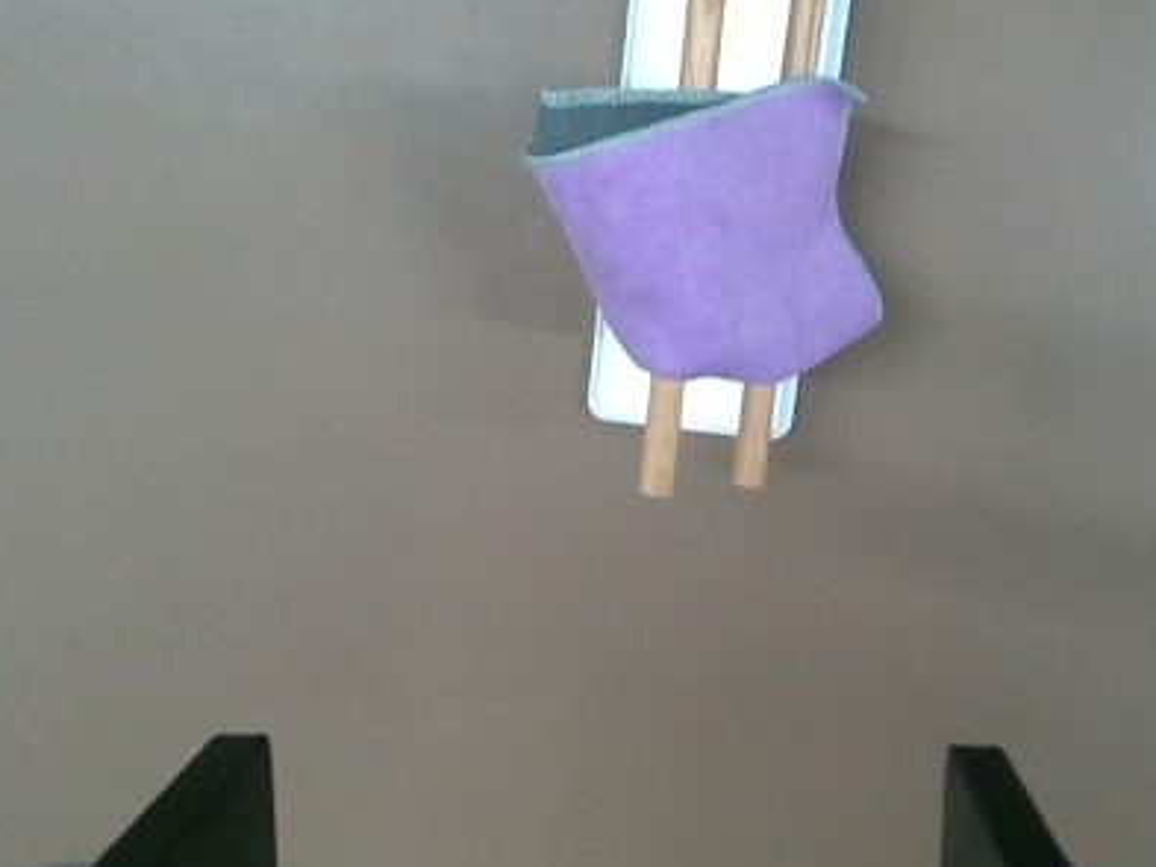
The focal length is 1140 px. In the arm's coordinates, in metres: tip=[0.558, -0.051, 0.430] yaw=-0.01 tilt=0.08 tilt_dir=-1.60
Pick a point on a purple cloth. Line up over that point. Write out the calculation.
Purple cloth: pixel (695, 198)
Where the gripper would land: (659, 407)
Gap right in the image: about 0.016 m
Gap up in the image: about 0.085 m
Image right, in the arm's axes = (cos(yaw), sin(yaw)) = (cos(-0.01), sin(-0.01)) = (1.000, -0.010)
Image up, in the arm's axes = (-sin(yaw), cos(yaw)) = (0.010, 1.000)
Move = gap right * image right + gap up * image up = 0.016 * (1.000, -0.010) + 0.085 * (0.010, 1.000) = (0.017, 0.085) m
Goal = tip + move = (0.558, -0.051) + (0.017, 0.085) = (0.575, 0.034) m
Length of the move = sqrt(0.017^2 + 0.085^2) = 0.087 m
Already lined up (within 0.02 m)? 0.087 >= 0.02, so no
